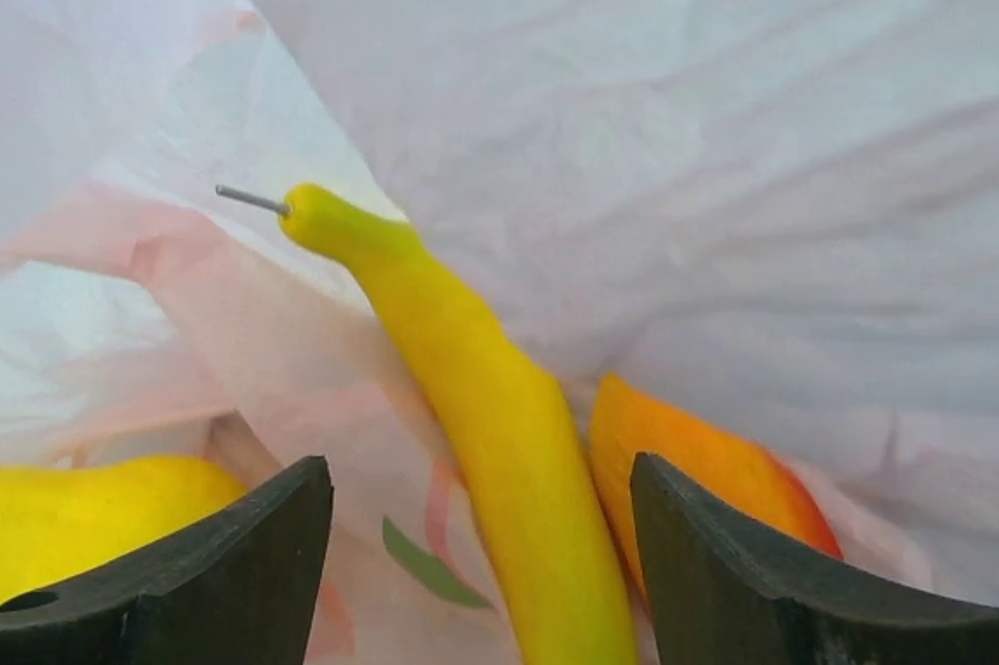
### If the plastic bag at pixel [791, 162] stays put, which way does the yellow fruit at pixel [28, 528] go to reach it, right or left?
Right

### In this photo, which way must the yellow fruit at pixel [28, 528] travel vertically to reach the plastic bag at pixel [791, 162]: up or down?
Up

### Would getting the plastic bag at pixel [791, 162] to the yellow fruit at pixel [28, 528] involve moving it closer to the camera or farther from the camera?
Closer

